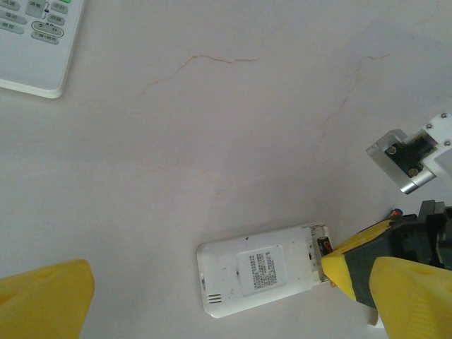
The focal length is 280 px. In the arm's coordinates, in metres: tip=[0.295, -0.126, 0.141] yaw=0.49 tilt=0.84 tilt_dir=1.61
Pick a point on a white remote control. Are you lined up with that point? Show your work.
White remote control: pixel (38, 28)
Where the gripper would land if it went straight down: (156, 262)
Offset right in the picture ≈ -0.093 m
Offset up in the picture ≈ 0.155 m
Picture right, in the arm's axes = (cos(yaw), sin(yaw)) = (cos(0.49), sin(0.49)) = (0.882, 0.471)
Picture up, in the arm's axes = (-sin(yaw), cos(yaw)) = (-0.471, 0.882)
Move = offset right × picture right + offset up × picture up = -0.093 × (0.882, 0.471) + 0.155 × (-0.471, 0.882) = (-0.155, 0.093) m
Goal = tip + move = (0.295, -0.126) + (-0.155, 0.093) = (0.140, -0.033) m
Distance to move = √((-0.155)² + 0.093²) = 0.181 m
Lined up (within 0.02 m)? 0.181 ≥ 0.02, so no
